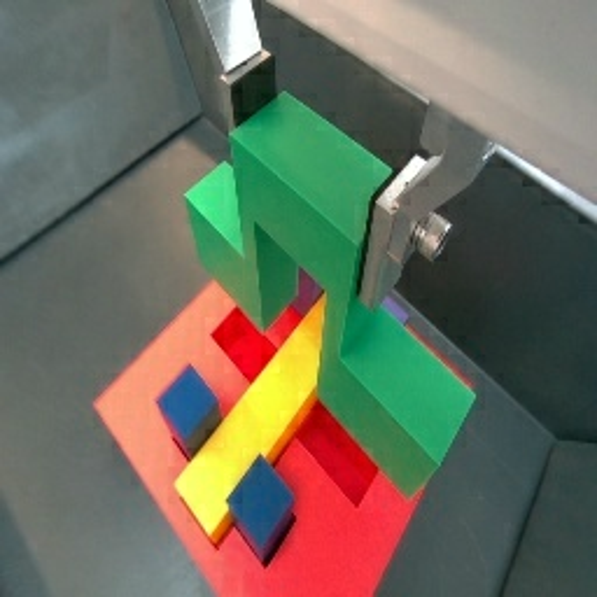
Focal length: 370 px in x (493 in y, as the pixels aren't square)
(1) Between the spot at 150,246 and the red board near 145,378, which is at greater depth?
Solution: The spot at 150,246.
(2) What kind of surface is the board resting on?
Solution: It rests on a plain dark grey surface with sloping grey sides around it.
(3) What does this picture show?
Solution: A gripper holds a green arch-shaped block above a red board that has a yellow bar and two blue pieces set into it.
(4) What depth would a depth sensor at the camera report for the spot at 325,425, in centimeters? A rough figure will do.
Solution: About 32 cm.
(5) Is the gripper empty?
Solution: No, it isn't.
